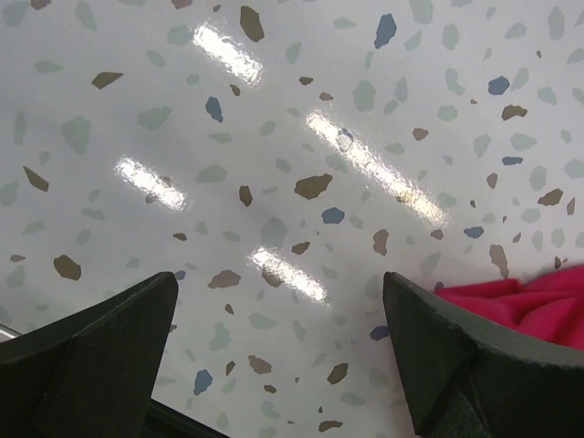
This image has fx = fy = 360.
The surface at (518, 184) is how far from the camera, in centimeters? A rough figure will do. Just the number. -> 26
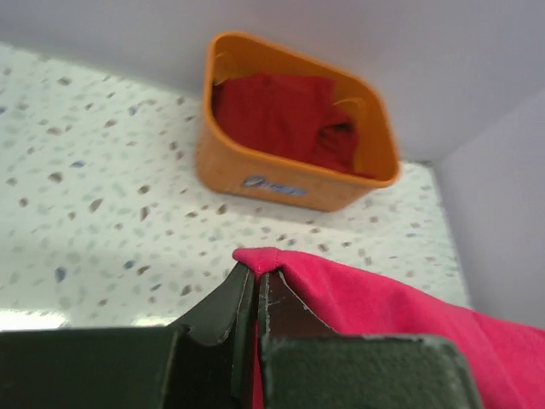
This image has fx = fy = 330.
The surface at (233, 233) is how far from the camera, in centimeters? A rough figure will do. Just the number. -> 61
